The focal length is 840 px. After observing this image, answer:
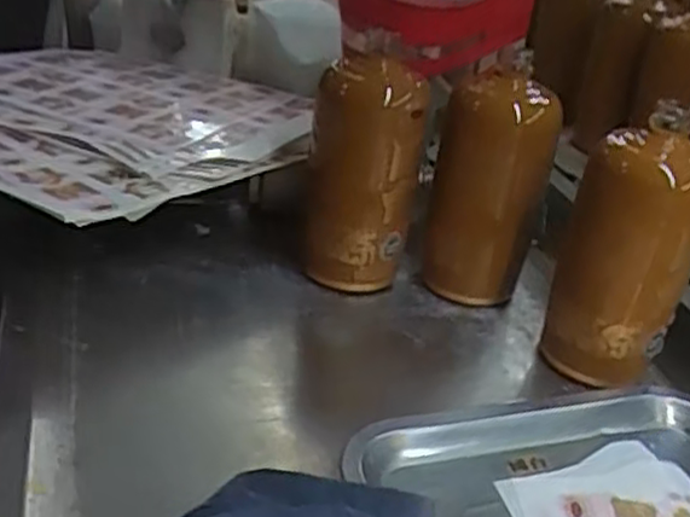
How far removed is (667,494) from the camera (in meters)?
0.485

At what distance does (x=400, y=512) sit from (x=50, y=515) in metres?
0.174

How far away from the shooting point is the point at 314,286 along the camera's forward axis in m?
0.651

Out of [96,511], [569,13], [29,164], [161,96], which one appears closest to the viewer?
[96,511]

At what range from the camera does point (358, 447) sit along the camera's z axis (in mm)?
461

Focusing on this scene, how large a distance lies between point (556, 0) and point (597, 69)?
0.200 m

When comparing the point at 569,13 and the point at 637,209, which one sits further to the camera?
the point at 569,13

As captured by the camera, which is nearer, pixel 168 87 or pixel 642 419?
pixel 642 419

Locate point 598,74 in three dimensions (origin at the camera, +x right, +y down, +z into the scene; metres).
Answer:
(0.290, -0.211, 0.950)

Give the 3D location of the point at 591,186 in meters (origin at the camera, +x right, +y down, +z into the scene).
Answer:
(0.167, -0.049, 0.562)

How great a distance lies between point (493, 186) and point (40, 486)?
0.383 m

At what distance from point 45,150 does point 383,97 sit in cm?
25.3

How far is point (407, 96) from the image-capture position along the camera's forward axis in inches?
24.01

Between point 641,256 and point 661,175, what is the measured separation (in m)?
0.054

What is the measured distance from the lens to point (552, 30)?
114.4 centimetres

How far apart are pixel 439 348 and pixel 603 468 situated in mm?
148

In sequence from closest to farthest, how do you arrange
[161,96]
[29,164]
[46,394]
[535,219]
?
[46,394] < [29,164] < [535,219] < [161,96]

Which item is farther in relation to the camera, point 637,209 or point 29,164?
point 29,164

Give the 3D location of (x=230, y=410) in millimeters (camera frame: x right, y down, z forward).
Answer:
(-68, 91, 504)

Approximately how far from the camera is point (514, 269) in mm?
675

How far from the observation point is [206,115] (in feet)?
2.450

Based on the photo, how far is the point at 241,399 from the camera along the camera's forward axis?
517mm

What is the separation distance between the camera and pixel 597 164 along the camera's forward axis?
0.557 m
